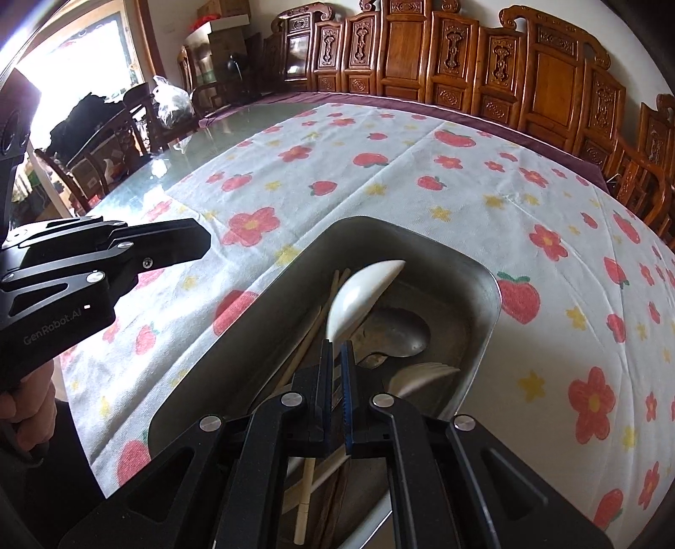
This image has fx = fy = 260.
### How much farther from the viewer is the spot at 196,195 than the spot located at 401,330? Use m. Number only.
0.174

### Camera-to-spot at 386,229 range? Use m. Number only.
0.173

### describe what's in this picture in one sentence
black grippers are held around a grey metal tray of spoons and other utensils on a table with a strawberry and flower print cloth, with carved chairs behind it.

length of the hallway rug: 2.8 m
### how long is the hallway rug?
2.8 m long

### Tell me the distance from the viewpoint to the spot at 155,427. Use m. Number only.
0.101

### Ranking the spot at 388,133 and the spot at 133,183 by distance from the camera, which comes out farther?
spot at 133,183

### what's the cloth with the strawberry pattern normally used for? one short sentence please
it's used to cover and protect a table.

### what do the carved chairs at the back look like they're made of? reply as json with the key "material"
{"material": "wood"}

